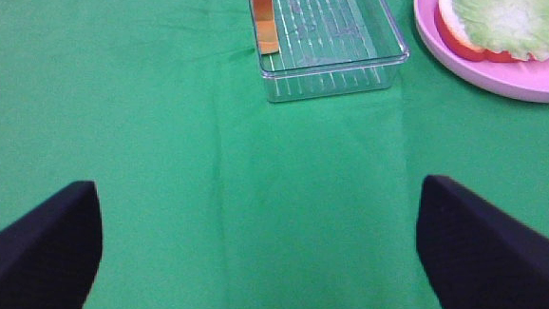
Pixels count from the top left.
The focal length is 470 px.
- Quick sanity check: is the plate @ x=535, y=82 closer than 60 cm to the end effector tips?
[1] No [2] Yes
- 2
